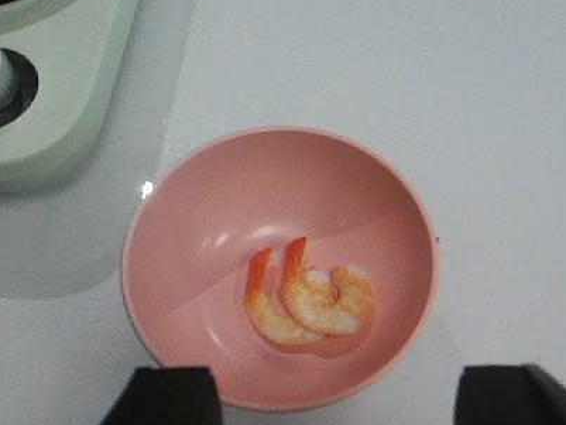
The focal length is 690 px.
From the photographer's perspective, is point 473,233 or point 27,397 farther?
point 473,233

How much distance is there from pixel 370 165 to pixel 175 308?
0.113 meters

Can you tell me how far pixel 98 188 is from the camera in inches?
15.31

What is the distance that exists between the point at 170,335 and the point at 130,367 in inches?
1.75

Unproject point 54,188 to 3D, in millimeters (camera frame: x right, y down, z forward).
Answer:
(-124, -13, 389)

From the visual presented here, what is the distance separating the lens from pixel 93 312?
0.354 meters

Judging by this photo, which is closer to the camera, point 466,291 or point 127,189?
point 466,291

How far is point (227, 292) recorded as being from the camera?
0.347 metres

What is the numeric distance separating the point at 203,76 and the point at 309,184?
0.386 feet

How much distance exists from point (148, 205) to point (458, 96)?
7.96 inches

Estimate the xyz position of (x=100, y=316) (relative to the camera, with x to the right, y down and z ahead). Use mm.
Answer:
(-91, 52, 353)

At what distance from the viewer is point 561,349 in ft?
1.100

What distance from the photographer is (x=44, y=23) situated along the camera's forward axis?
368 millimetres

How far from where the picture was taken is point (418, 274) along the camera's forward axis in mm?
308

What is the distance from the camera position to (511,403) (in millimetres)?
98

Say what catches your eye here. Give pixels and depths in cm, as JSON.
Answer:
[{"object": "pink bowl", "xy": [198, 219], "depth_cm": 34.2}, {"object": "shrimp", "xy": [304, 300], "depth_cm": 33.2}]

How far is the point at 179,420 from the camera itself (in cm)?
9.4

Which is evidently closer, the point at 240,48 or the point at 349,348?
the point at 349,348
